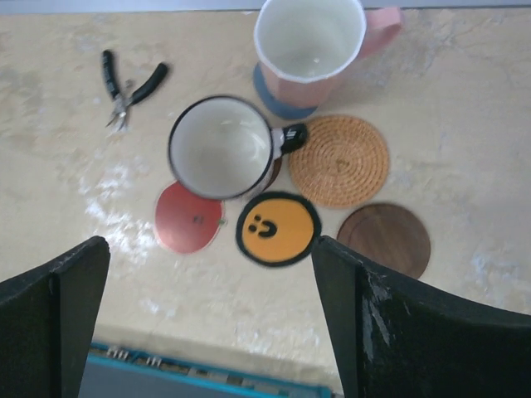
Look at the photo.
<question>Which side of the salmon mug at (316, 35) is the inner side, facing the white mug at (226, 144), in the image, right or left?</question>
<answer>left</answer>
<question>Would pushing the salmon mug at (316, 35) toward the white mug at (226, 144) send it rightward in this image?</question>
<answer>no</answer>
